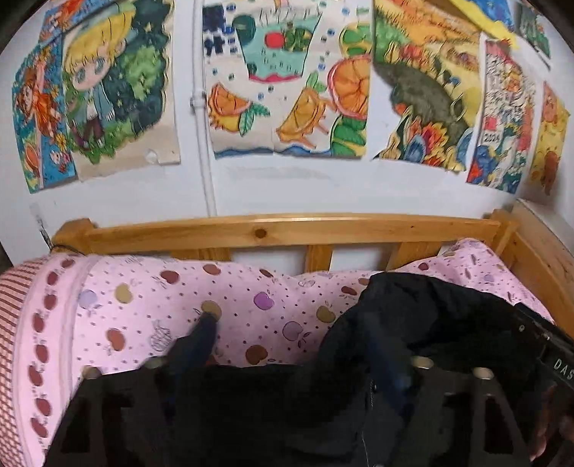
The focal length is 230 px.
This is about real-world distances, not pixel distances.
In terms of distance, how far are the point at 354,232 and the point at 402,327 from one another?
255 millimetres

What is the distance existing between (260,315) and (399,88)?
1.335 feet

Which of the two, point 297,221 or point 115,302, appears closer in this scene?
point 115,302

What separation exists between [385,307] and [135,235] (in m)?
0.414

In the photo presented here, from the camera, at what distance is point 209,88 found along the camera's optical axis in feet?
1.031

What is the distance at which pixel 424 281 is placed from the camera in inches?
6.92

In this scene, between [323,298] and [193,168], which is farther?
[193,168]

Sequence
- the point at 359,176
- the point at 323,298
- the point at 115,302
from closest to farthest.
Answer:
1. the point at 115,302
2. the point at 323,298
3. the point at 359,176

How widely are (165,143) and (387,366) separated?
44.0cm

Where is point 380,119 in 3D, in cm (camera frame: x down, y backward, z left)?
(-20.0, -34.9, -15.9)

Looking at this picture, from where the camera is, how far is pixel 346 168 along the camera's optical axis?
0.399 m

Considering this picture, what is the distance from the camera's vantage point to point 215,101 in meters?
0.325

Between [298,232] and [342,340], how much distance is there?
0.275m

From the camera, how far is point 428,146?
0.374 m

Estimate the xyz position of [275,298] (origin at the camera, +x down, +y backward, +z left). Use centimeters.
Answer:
(6.3, -22.4, 1.1)

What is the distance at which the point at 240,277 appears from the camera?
23.4 centimetres

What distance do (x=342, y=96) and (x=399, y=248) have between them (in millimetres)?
300

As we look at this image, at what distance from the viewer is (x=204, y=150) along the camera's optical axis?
1.226 ft

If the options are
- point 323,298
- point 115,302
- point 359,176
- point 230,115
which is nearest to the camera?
point 115,302

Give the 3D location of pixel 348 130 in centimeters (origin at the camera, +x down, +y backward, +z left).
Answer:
(-17.6, -36.2, -10.3)

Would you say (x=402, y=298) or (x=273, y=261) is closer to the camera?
(x=402, y=298)

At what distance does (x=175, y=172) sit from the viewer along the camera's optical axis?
39.1cm

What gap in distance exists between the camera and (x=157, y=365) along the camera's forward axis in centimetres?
6.5
